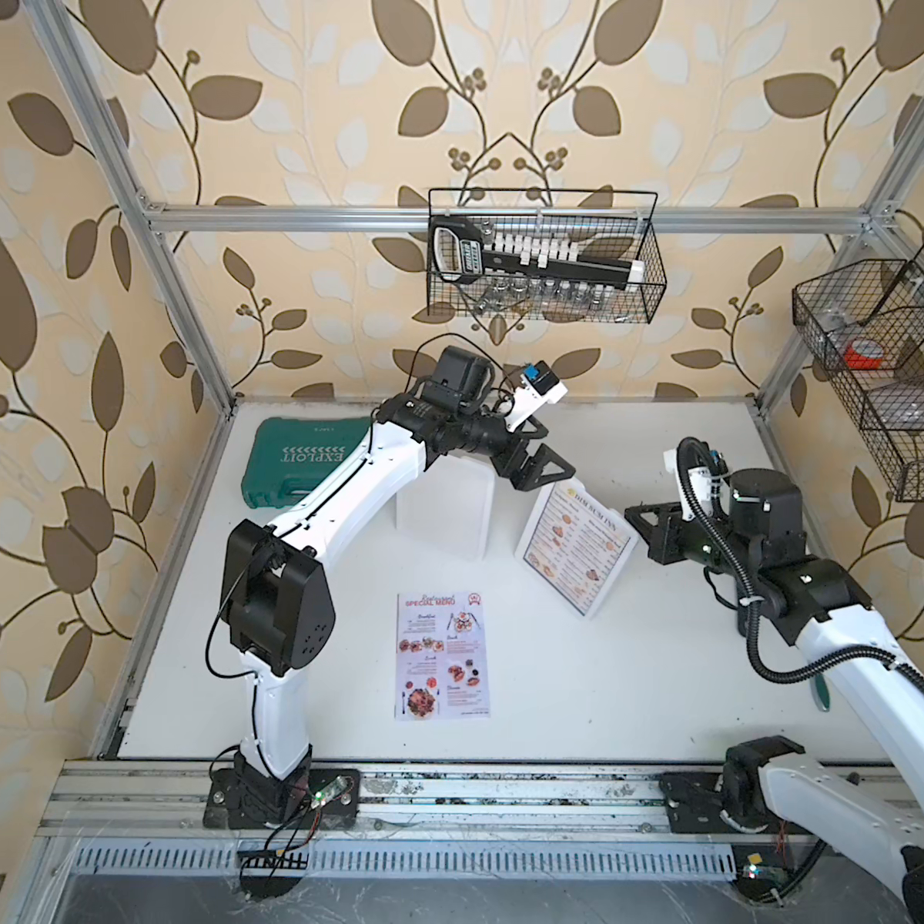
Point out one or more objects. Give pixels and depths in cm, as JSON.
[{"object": "pink special menu sheet", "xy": [442, 657], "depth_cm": 88.1}, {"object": "red object in basket", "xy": [862, 353], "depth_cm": 81.9}, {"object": "black tool in basket", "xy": [460, 248], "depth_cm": 86.1}]
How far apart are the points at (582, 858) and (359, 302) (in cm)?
93.6
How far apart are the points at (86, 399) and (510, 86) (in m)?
0.758
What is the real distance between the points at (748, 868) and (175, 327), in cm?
124.4
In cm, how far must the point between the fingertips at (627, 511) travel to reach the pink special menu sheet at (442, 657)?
36.6
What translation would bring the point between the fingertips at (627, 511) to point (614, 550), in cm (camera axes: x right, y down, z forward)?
-0.8, 6.0, 3.6
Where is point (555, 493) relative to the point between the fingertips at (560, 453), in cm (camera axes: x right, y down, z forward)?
0.5, 6.0, 6.7
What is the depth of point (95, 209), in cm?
86.9
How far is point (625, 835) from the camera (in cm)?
73.2
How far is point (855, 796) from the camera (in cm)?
54.6
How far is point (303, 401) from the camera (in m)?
1.235
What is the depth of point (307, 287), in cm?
104.9
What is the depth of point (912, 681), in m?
0.463
